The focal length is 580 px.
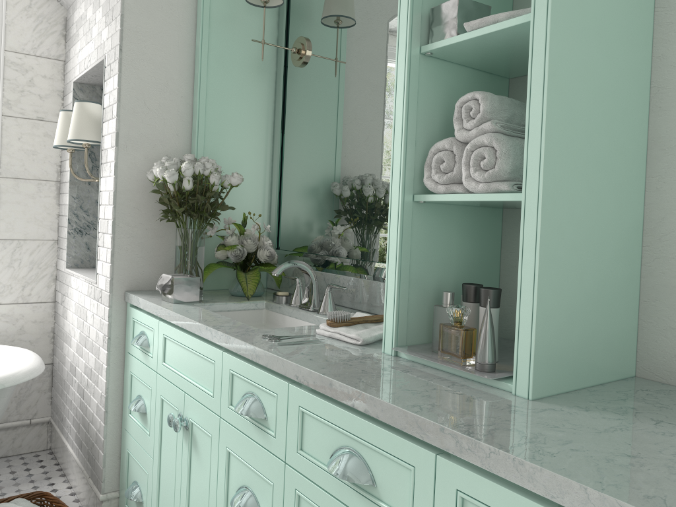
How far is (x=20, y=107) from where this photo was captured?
350cm

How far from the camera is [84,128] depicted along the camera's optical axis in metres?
2.88

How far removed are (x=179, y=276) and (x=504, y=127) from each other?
1.56m

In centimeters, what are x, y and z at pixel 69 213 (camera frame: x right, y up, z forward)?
(-157, 9, 342)

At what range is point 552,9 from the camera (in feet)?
4.12

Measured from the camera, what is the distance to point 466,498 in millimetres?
1037

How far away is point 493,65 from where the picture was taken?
173 centimetres

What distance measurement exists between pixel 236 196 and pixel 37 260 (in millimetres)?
1506

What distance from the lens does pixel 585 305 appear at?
137 cm

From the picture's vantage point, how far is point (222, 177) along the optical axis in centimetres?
278

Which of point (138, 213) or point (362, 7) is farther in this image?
point (138, 213)

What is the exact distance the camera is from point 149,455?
2393 mm

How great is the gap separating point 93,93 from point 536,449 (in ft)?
10.8

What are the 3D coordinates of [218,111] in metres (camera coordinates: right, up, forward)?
(-0.59, 0.58, 2.89)

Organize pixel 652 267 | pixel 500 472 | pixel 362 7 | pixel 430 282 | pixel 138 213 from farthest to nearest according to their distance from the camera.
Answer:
pixel 138 213 > pixel 362 7 > pixel 430 282 > pixel 652 267 > pixel 500 472

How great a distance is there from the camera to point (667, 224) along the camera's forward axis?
4.82 feet

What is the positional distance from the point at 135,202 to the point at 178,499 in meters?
1.31

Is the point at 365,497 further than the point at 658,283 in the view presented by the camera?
No

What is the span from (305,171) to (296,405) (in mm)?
1518

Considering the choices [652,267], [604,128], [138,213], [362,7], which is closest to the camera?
[604,128]

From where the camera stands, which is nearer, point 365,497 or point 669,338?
point 365,497

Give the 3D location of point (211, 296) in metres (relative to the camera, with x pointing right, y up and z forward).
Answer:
(-0.58, -0.31, 2.68)

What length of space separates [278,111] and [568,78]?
194 cm
